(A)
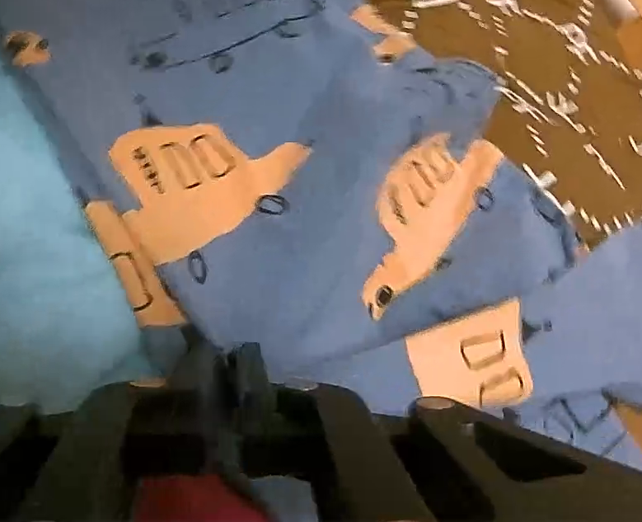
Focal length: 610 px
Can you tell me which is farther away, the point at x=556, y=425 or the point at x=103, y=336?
the point at x=556, y=425
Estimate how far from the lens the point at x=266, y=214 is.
around 21 cm
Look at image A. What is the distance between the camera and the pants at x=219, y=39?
around 24 cm
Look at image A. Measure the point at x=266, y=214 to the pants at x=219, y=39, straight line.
around 8 cm
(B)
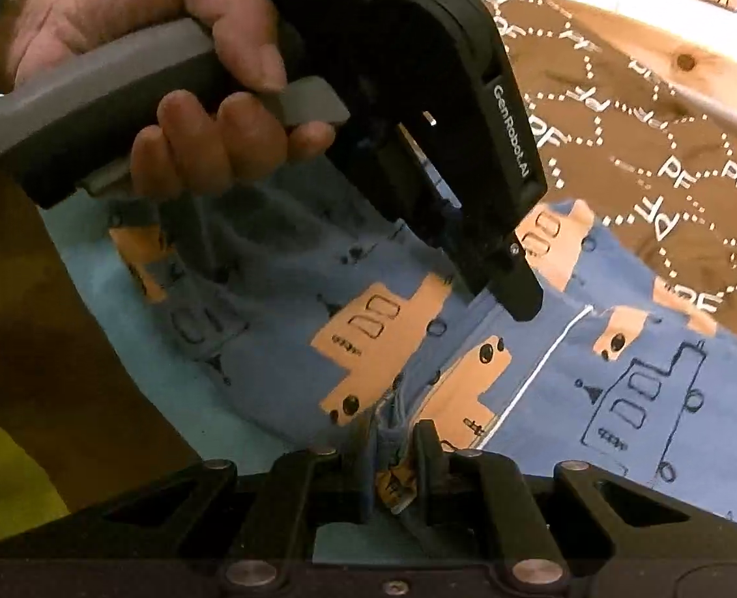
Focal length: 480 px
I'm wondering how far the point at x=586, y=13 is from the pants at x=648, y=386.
around 43 cm
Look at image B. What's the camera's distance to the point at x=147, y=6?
around 13 cm
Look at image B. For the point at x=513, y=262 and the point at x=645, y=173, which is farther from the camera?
the point at x=645, y=173
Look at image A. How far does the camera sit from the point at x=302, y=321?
around 19 cm
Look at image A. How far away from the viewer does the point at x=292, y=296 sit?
around 19 cm
